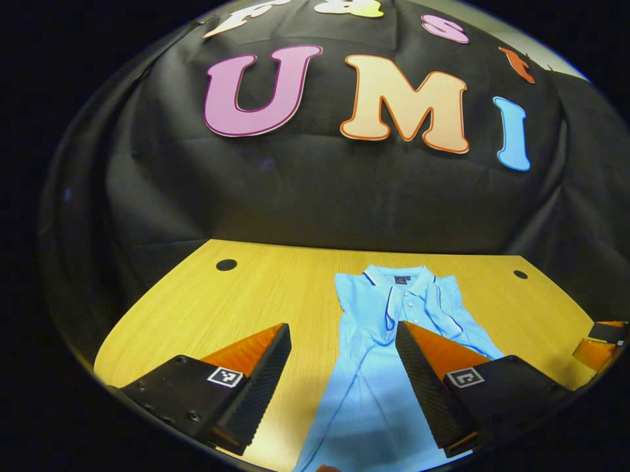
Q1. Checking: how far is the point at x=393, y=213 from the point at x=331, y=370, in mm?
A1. ~415 mm

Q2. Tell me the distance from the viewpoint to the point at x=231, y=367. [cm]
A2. Depth: 8.0 cm.

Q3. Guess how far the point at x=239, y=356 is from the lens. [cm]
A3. 9.3 cm.

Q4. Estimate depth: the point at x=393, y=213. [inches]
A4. It's 19.2 in away.

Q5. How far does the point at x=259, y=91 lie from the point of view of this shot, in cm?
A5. Approximately 37.5 cm.

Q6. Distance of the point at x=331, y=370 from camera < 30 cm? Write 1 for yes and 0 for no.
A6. 1

